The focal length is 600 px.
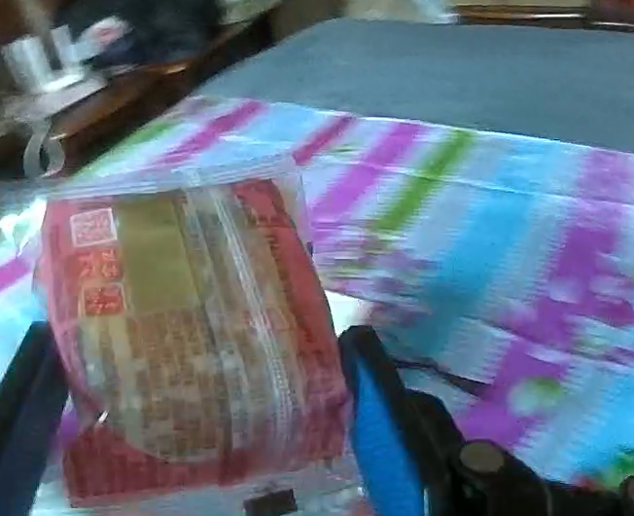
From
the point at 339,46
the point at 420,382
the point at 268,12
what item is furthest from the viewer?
the point at 268,12

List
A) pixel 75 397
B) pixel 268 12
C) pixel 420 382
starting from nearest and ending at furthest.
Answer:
pixel 75 397, pixel 420 382, pixel 268 12

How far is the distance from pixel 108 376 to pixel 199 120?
98.2 cm

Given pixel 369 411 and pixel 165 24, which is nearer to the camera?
pixel 369 411

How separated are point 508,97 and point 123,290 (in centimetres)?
91.3

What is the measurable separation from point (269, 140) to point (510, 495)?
87.5 centimetres

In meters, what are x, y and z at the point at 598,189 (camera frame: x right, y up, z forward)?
(0.351, 0.074, 0.677)

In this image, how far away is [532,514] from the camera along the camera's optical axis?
74 millimetres

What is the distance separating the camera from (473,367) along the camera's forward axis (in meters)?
0.511

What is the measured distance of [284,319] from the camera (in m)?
0.113

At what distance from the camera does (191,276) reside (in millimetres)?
114

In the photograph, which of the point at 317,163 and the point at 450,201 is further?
the point at 317,163

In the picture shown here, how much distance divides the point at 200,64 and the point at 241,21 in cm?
30.5

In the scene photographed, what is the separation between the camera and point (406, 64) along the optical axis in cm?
108.2

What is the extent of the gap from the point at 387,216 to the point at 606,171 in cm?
29.6

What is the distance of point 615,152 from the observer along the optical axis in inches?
28.77

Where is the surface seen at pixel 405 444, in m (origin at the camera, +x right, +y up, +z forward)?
(0.015, -0.029, 0.090)

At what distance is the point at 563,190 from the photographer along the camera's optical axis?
690 mm

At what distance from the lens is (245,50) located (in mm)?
2081

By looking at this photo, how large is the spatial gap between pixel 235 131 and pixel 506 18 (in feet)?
3.256

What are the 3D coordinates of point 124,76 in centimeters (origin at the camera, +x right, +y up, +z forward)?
(-58.0, 55.7, 170.6)

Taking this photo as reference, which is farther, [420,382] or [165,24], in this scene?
[165,24]

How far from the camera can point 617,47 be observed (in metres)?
1.002
